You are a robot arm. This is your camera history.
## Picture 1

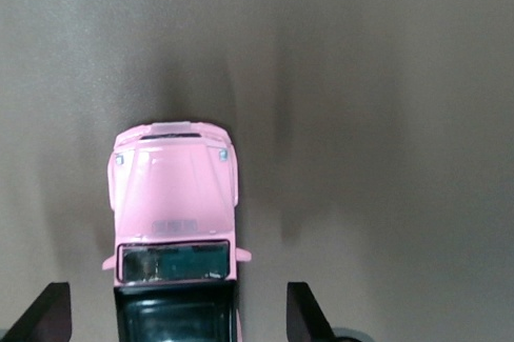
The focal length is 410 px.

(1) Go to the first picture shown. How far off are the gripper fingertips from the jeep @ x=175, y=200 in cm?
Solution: Something like 4.8 cm.
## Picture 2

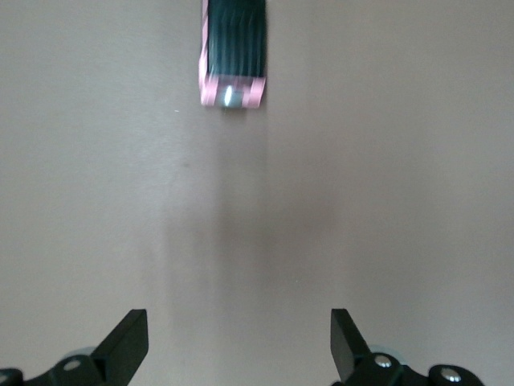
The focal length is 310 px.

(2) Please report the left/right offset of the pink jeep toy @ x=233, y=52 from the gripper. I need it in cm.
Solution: For the pink jeep toy @ x=233, y=52: 1.0 cm left.
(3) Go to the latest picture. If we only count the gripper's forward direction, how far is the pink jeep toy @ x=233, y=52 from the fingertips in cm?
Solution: 9.9 cm forward.
